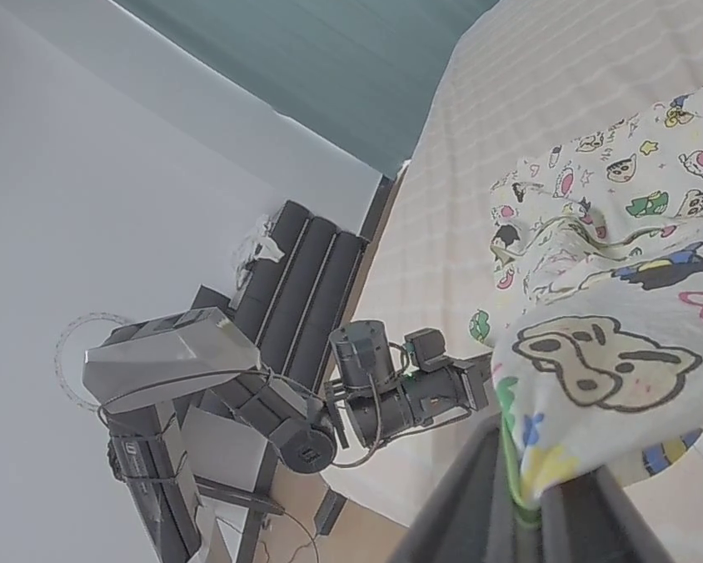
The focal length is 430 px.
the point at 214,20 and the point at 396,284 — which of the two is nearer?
the point at 396,284

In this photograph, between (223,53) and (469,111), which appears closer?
(469,111)

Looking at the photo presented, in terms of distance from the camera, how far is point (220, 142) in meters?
2.490

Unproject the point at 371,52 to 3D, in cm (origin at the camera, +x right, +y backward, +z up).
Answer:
(4.5, -198.1, 111.3)

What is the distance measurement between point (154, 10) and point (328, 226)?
1627mm

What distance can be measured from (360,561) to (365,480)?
95.3cm

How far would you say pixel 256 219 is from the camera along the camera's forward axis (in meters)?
2.597

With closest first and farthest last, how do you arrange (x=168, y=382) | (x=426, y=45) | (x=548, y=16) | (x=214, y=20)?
1. (x=168, y=382)
2. (x=548, y=16)
3. (x=426, y=45)
4. (x=214, y=20)

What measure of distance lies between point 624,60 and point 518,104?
279 millimetres

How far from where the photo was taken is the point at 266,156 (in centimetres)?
259.4

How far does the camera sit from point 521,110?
748 mm

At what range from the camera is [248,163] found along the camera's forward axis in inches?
100.25

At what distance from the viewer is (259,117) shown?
2.599 m

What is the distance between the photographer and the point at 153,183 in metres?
2.373

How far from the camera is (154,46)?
236.3 cm

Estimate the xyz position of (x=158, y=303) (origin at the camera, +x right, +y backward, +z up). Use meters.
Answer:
(-1.025, -2.373, -0.136)

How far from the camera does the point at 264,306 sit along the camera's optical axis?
2.411 metres

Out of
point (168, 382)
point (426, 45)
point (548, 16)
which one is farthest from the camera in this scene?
point (426, 45)

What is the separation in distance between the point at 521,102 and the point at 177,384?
0.749 m

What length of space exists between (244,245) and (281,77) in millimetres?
964

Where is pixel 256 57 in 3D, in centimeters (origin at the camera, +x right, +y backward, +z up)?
(-59.6, -230.1, 119.8)

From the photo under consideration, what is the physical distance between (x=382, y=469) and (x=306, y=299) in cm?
185.5

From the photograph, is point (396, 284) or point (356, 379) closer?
point (356, 379)
